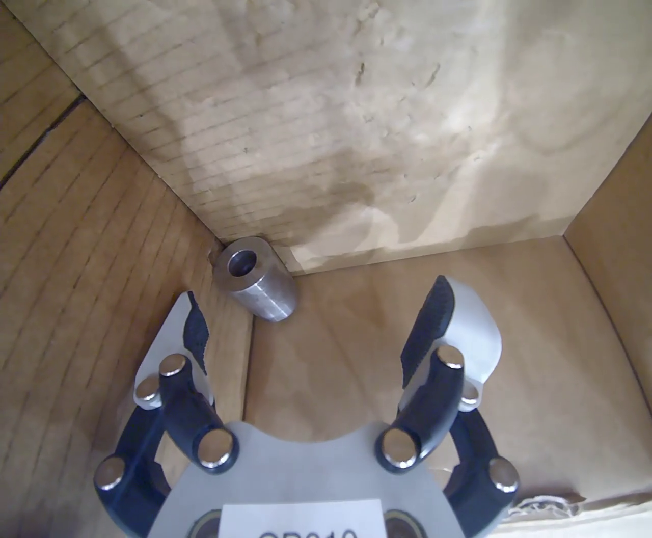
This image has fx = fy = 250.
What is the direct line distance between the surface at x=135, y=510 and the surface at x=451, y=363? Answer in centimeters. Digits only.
9.6
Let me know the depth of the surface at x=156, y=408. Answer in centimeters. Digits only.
7.8
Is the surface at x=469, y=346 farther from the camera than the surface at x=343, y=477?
yes
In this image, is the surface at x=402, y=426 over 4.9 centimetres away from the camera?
yes
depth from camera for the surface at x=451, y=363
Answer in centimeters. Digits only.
7.3
